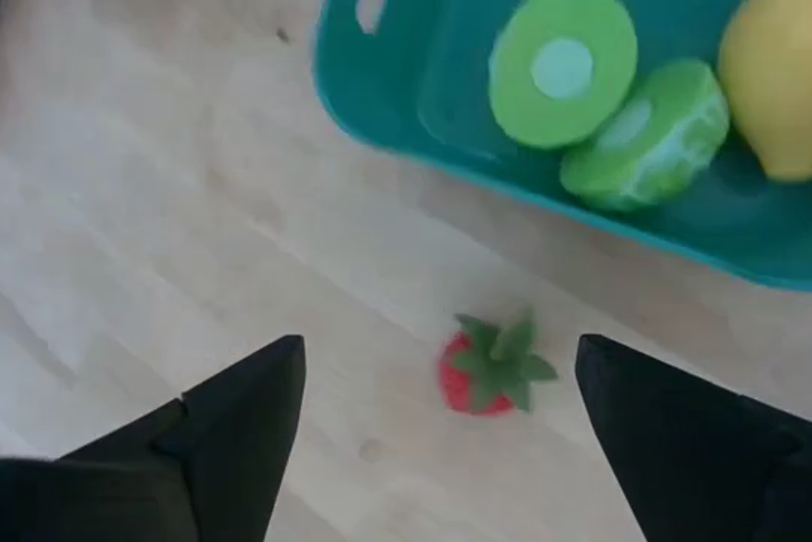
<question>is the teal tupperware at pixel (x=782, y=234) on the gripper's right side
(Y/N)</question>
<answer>Y</answer>
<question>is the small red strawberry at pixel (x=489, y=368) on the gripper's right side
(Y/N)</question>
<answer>Y</answer>
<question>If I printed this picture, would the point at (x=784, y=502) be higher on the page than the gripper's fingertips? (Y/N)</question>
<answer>N</answer>
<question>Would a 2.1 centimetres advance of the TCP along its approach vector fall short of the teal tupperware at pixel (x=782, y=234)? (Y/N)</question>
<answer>Y</answer>
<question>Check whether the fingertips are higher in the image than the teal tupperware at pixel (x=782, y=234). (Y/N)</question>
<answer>N</answer>
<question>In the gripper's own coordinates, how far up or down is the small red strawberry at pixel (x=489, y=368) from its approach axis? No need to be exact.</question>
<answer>down 3 centimetres</answer>
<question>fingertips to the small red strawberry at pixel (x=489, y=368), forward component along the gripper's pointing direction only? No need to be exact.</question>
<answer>around 4 centimetres</answer>
